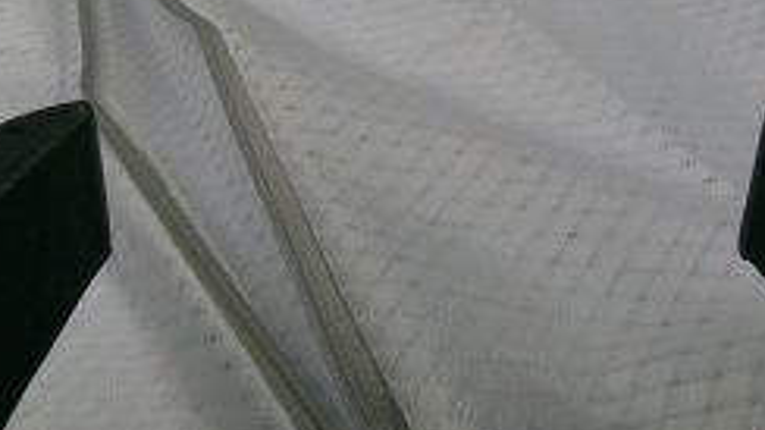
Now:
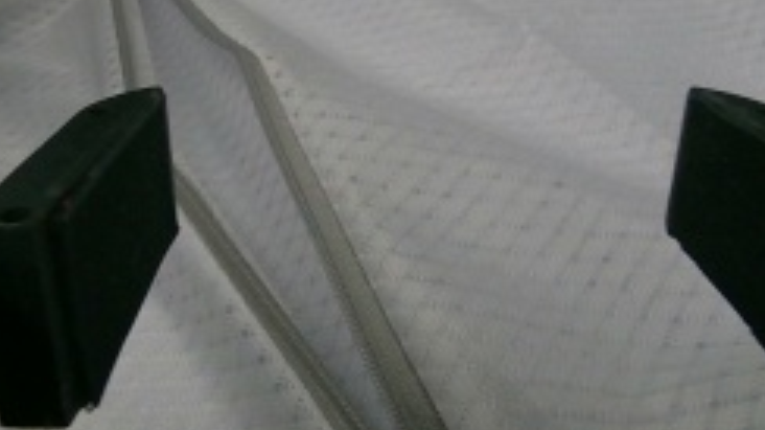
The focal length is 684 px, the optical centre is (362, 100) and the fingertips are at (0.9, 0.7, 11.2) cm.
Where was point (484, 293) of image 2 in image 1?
[443, 269]
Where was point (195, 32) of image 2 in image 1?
[161, 7]
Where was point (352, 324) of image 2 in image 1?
[305, 302]
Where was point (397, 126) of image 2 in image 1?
[361, 100]
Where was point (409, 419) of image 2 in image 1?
[360, 397]
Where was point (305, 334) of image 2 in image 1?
[260, 312]
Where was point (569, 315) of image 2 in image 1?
[530, 292]
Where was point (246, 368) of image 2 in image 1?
[198, 347]
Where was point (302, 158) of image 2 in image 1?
[261, 133]
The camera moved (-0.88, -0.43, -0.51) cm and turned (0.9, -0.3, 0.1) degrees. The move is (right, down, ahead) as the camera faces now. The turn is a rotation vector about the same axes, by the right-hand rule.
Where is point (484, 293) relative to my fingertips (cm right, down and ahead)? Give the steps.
In image 1: (443, 269)
Lens distortion: small
Corrected for the turn = (443, 269) rotated by (-0.9, 0.3, -0.1) degrees = (447, 280)
Shift in x = 447 - 484 = -37 px
Pixels from centre = 447 - 362 = 85 px
Depth = (focal length · move right - pixels from centre · move ahead) / shift = (684 · (-0.88) - 85 · (-0.51)) / (-37) = (-601.92 - (-43.35)) / (-37) = -558.57 / (-37) = 15.1 cm
Right of the camera = (x - centre x) · depth / focal length = (484 - 362) · 15.1 / 684 = 2.7 cm
Down from the camera = (y - centre y) · depth / focal length = (293 - 100) · 15.1 / 684 = 4.3 cm
Offset = (right, down, depth) - fingertips = (2.7, 4.3, 15.1) - (0.9, 0.7, 11.2) = (1.8, 3.6, 3.9) cm
Between the fingers? no
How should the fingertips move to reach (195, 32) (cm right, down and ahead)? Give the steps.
In image 1: (161, 7)
Lens distortion: small
Corrected for the turn = (161, 7) rotated by (-0.9, 0.3, -0.1) degrees = (165, 18)
Shift in x = 165 - 195 = -30 px
Pixels from centre = 165 - 362 = -197 px
Depth = (focal length · move right - pixels from centre · move ahead) / shift = (684 · (-0.88) - (-197) · (-0.51)) / (-30) = (-601.92 - 100.47) / (-30) = -702.39 / (-30) = 23.4 cm
Right of the camera = (x - centre x) · depth / focal length = (195 - 362) · 23.4 / 684 = -5.7 cm
Down from the camera = (y - centre y) · depth / focal length = (32 - 100) · 23.4 / 684 = -2.3 cm
Offset = (right, down, depth) - fingertips = (-5.7, -2.3, 23.4) - (0.9, 0.7, 11.2) = (-6.6, -3.0, 12.2) cm
Between the fingers? no
